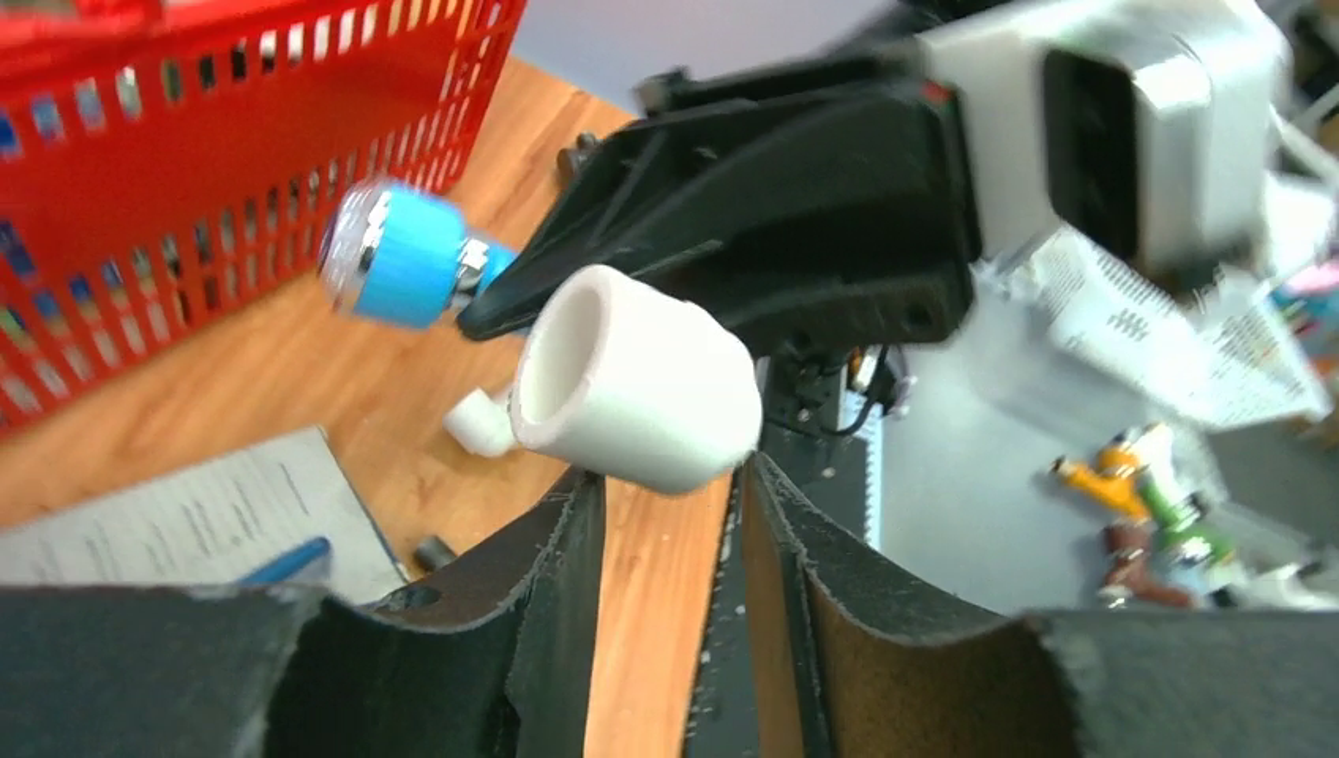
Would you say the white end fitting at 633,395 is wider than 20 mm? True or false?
true

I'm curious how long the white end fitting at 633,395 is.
45 mm

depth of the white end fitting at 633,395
108 mm

